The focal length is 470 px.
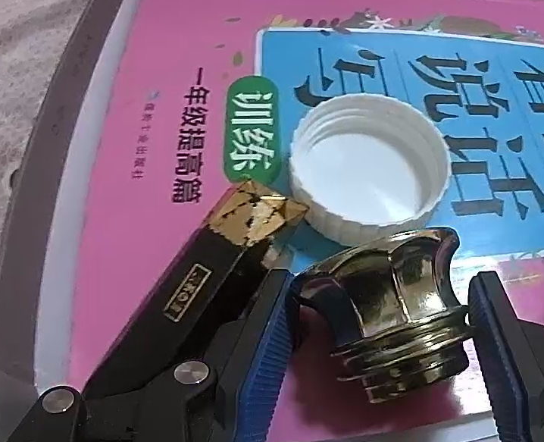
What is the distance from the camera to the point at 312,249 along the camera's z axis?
0.14 meters

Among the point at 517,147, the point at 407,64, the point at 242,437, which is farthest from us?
the point at 407,64

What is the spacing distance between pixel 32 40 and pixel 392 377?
198mm

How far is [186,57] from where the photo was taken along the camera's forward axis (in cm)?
18.1

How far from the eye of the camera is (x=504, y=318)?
87mm

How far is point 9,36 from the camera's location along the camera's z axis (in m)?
0.18

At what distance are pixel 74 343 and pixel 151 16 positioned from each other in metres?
0.14

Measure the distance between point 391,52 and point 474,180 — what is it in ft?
0.23

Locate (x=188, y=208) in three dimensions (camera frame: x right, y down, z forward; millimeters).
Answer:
(-27, -4, 147)

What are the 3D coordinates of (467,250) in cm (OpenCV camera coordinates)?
(6.2, 1.0, 14.0)

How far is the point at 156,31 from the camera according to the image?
18.8 centimetres

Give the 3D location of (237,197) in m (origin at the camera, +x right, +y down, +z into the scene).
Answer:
(-0.009, -0.006, 0.126)

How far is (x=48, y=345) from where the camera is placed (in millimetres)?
116

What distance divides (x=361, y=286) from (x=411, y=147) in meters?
0.06

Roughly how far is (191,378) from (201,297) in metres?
0.03

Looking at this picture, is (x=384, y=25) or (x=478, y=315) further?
(x=384, y=25)

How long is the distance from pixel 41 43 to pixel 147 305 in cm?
14.3

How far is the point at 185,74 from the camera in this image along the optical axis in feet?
0.58

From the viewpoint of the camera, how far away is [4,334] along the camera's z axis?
0.331ft

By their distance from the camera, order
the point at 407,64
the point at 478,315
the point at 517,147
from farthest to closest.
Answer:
1. the point at 407,64
2. the point at 517,147
3. the point at 478,315

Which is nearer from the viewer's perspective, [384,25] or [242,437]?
[242,437]

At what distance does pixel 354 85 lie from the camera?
175 mm

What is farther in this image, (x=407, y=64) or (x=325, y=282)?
(x=407, y=64)
